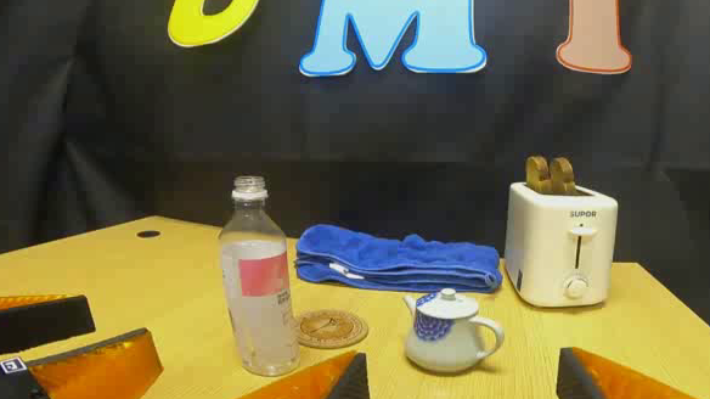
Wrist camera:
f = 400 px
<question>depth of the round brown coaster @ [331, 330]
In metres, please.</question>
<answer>0.431 m</answer>
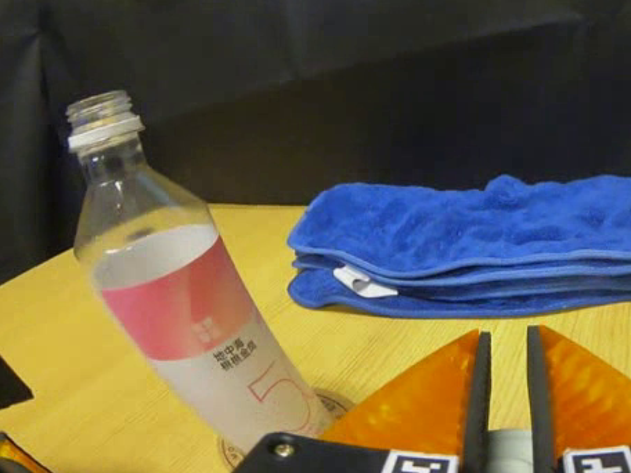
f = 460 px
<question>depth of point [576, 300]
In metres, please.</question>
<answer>0.240 m</answer>
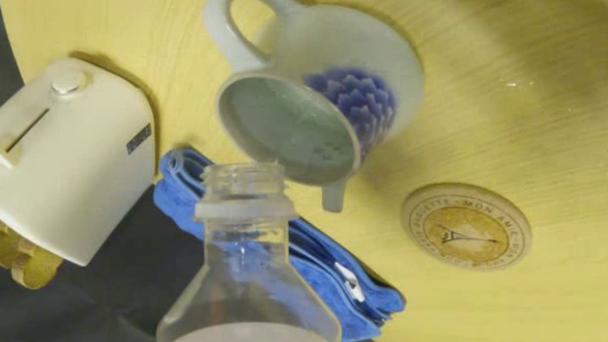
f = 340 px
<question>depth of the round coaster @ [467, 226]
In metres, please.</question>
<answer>0.246 m</answer>
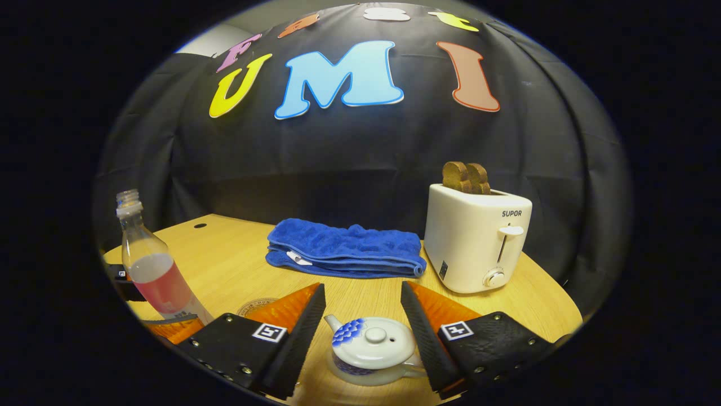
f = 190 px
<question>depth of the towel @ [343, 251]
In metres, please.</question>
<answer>0.315 m</answer>
